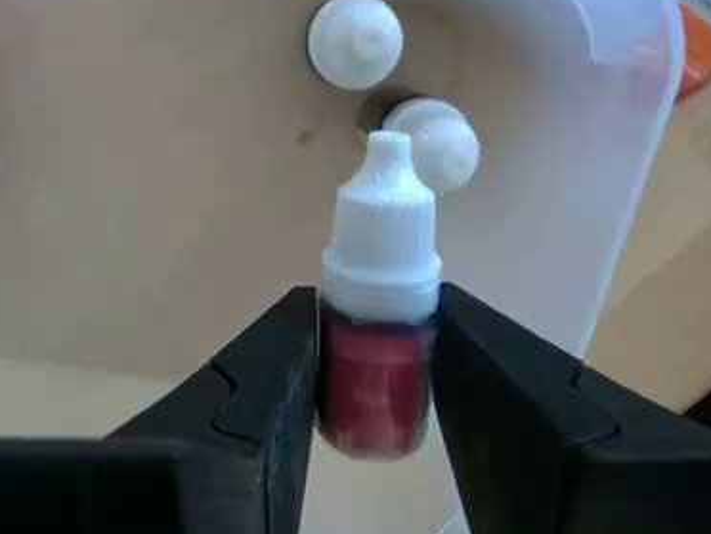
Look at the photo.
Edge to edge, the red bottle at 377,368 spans 1.8 centimetres.
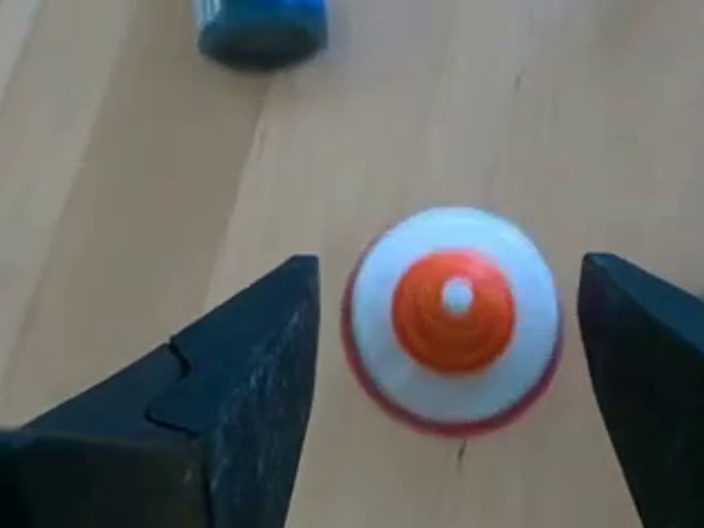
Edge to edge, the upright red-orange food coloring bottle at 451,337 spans 2.8 centimetres.
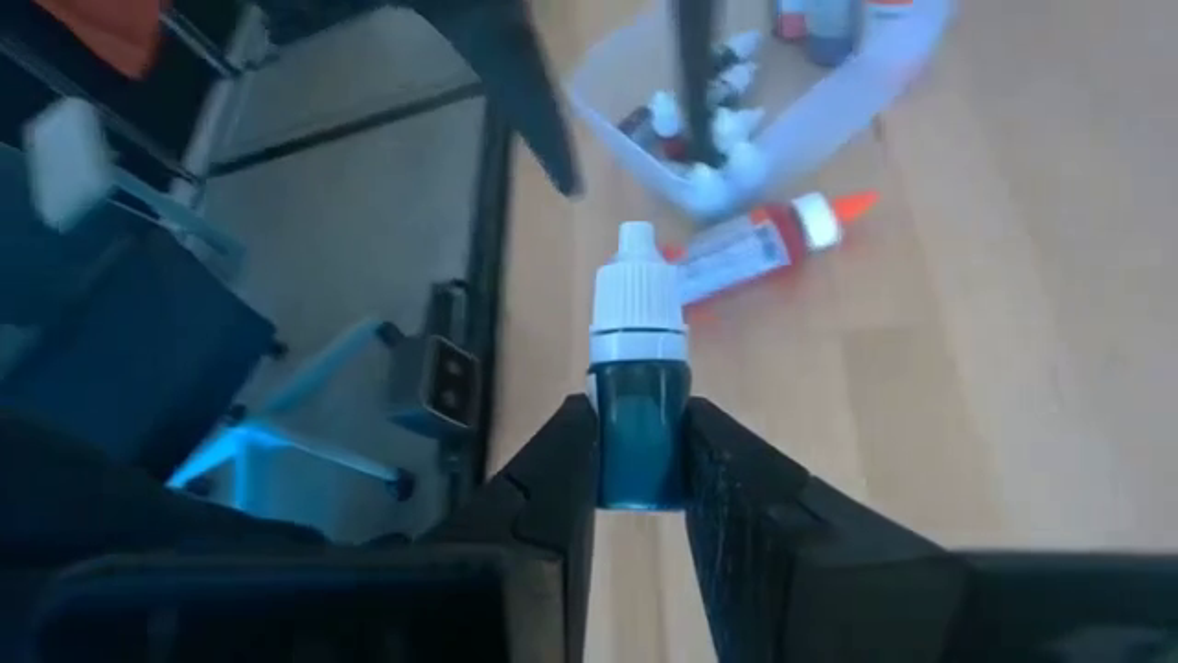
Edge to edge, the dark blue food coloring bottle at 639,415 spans 1.8 centimetres.
